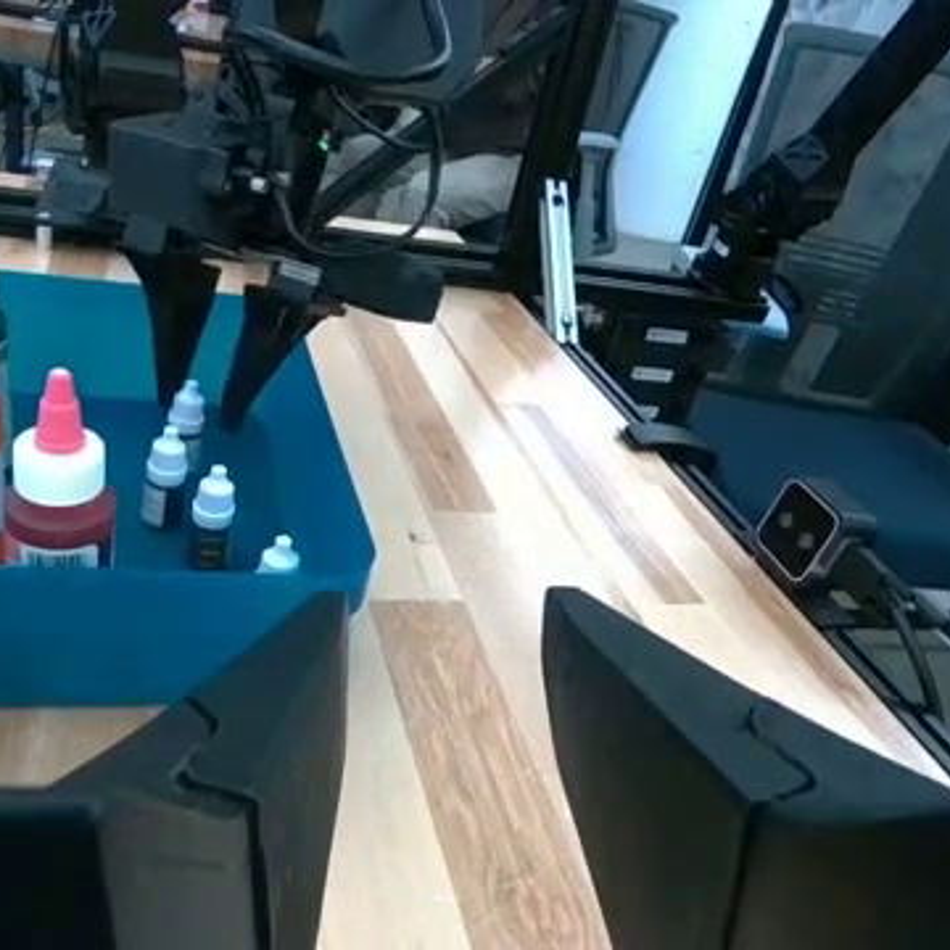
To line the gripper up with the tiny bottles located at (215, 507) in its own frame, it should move 0.079 m to the left and 0.078 m down.
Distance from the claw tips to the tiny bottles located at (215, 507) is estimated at 0.265 m.
